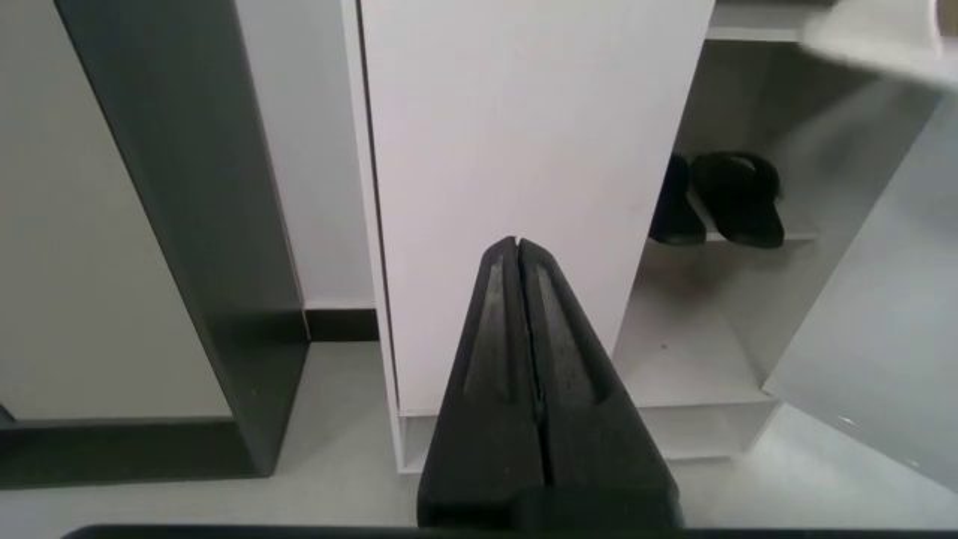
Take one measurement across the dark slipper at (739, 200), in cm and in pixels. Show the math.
Actual size ≈ 8.5 cm
Opposite edges: (703, 204), (774, 197)
Size in the image = √((774 − 703)² + (204 − 197)²) = 71 px
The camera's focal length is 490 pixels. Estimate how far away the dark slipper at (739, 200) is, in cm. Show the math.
Distance = focal length × actual size / size in the image = 490 × 8.5 / 71 = 58.7 cm
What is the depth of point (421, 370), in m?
0.59
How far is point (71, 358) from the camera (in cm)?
53.3
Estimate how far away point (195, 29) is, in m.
0.51
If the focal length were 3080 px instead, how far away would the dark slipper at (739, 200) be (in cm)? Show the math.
Distance = focal length × actual size / size in the image = 3080 × 8.5 / 71 = 368.7 cm
